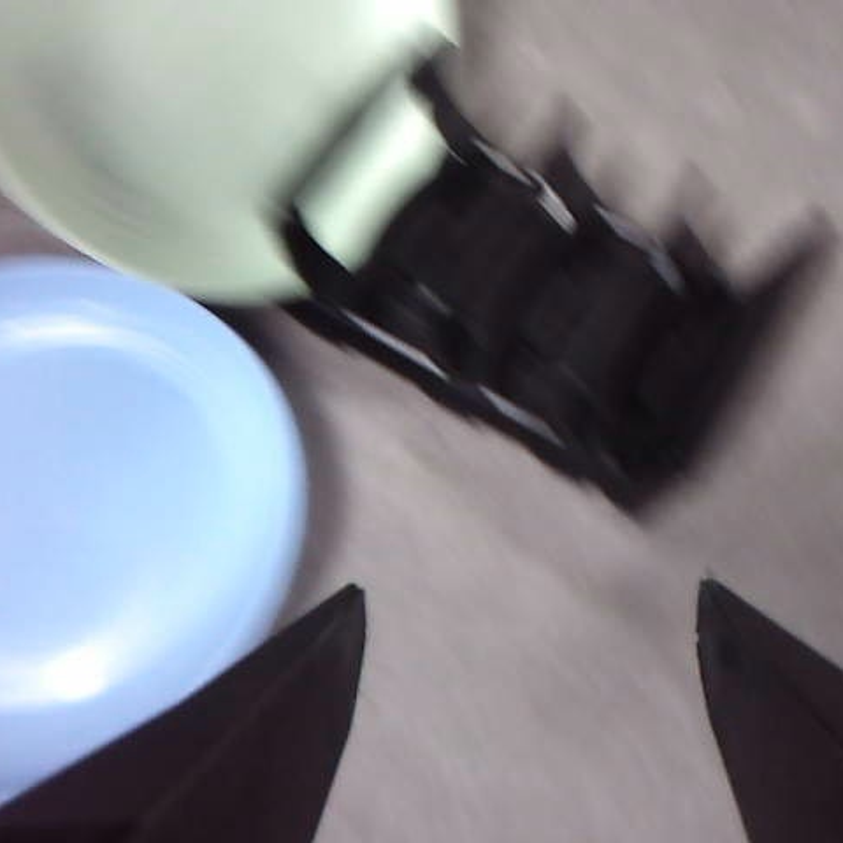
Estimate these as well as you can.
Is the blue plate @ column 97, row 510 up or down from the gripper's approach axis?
Down.
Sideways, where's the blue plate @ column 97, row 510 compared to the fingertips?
Left by 16.6 cm.
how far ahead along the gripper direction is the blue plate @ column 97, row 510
About 16.8 cm.
